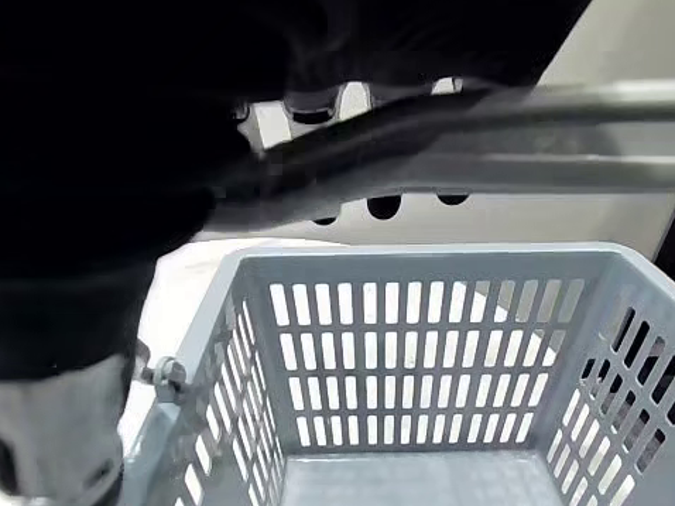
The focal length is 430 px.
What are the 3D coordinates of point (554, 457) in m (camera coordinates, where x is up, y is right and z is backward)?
(-0.162, 0.171, -0.340)

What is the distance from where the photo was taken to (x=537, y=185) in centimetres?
7.6

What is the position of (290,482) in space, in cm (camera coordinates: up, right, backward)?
(-18.3, -3.8, -33.1)

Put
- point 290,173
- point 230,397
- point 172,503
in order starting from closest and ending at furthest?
point 290,173
point 172,503
point 230,397

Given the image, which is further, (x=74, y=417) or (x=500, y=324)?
(x=500, y=324)

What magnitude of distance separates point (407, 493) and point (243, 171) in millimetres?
345

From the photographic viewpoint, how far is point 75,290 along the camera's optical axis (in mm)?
61

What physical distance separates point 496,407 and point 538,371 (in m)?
0.051

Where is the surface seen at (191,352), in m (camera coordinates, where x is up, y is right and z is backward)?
(-0.049, -0.071, -0.203)

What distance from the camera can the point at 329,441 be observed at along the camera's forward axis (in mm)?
355

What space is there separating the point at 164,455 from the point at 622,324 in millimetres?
279

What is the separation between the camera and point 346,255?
0.276m

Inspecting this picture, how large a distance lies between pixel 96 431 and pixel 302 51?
79 mm

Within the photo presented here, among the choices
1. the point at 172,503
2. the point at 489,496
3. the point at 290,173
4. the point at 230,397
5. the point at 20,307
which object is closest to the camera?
the point at 20,307

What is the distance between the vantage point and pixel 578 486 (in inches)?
12.63

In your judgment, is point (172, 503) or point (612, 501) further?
point (612, 501)

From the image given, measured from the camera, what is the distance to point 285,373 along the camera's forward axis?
1.065ft

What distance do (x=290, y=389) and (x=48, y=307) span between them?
294 mm

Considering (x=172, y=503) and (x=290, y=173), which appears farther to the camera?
(x=172, y=503)

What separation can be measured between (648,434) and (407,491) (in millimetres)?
174

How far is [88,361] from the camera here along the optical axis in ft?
0.231

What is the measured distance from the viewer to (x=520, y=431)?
0.369 meters

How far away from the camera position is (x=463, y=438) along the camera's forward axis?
1.178 ft
